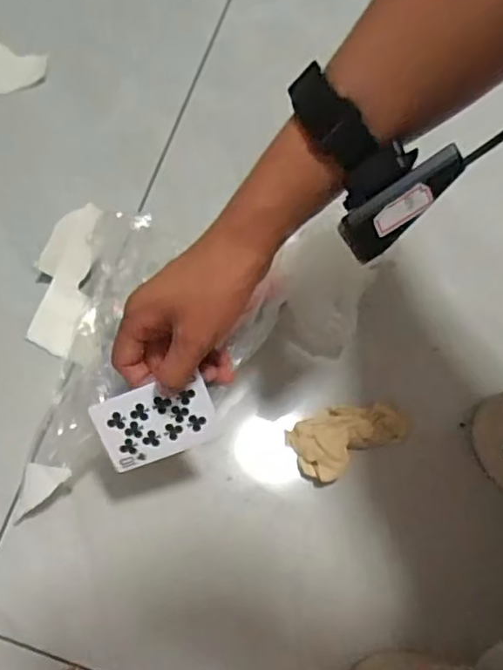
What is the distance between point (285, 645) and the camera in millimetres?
463

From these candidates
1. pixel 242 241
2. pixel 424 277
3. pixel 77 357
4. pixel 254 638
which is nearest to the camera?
pixel 242 241

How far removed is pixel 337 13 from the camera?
0.706 meters

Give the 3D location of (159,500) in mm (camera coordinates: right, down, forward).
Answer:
(-83, 151, 490)

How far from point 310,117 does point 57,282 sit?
11.69 inches

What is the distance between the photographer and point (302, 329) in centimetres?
53.5

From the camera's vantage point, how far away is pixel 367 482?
0.522m

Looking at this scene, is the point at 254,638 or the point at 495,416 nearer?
the point at 254,638

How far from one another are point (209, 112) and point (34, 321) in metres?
0.281

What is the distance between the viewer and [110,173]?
61.2cm

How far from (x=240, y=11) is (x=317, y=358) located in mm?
388

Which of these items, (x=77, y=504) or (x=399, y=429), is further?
(x=399, y=429)

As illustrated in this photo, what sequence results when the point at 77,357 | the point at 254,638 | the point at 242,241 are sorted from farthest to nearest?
the point at 77,357, the point at 254,638, the point at 242,241

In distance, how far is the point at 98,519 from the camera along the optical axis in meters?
0.479

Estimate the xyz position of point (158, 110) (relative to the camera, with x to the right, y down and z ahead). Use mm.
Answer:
(-99, -218, 648)

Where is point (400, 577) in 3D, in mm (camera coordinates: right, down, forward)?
(136, 224, 499)

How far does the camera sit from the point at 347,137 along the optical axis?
0.345 meters

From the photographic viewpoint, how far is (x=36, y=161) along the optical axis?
1.988 feet

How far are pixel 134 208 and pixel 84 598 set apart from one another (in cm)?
37.8

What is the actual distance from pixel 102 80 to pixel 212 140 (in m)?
0.127

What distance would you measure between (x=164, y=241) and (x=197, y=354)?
19.8 cm

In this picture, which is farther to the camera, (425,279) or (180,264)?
(425,279)

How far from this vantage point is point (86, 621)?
1.474 feet
